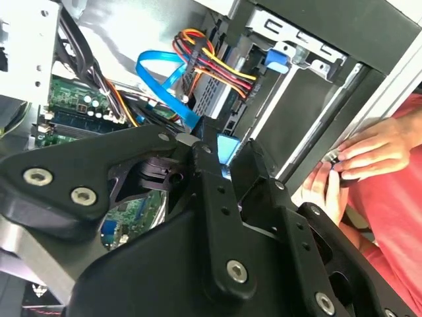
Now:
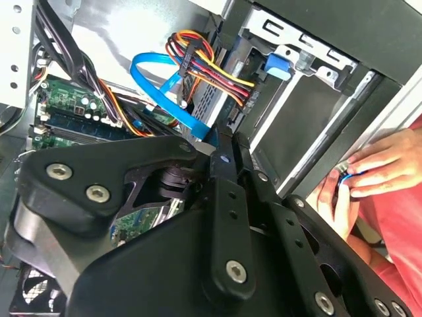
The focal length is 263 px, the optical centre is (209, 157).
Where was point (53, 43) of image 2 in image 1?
[67, 44]
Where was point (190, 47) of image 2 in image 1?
[198, 44]
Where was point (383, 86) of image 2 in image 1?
[370, 77]
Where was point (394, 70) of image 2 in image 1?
[380, 62]
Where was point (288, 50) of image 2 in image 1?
[285, 46]
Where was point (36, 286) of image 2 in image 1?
hidden
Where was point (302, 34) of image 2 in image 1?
[299, 31]
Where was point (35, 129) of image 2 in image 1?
[39, 127]
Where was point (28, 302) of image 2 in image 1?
[38, 296]
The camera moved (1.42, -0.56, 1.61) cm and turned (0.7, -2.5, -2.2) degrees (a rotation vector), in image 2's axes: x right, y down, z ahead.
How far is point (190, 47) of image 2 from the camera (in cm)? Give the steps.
Match in image 1: (198, 44)
Lens distortion: small
Corrected for the turn = (198, 44) rotated by (-0.7, 2.5, 2.2) degrees = (214, 48)
Parallax in x = 214 - 190 = 24 px
Pixels from centre = 214 - 209 = 5 px
Depth = (focal length × move right - pixels from centre × move ahead) / parallax = (263 × 1.42 - 5 × 1.61) / 24 = (373.46 - 8.05) / 24 = 365.41 / 24 = 15.2 cm
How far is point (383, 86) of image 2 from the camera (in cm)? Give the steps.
Match in image 1: (370, 77)
Lens distortion: small
Corrected for the turn = (370, 77) rotated by (-0.7, 2.5, 2.2) degrees = (389, 85)
Parallax in x = 389 - 383 = 6 px, too small to triangulate
Estimated depth ≈ 17.3 cm
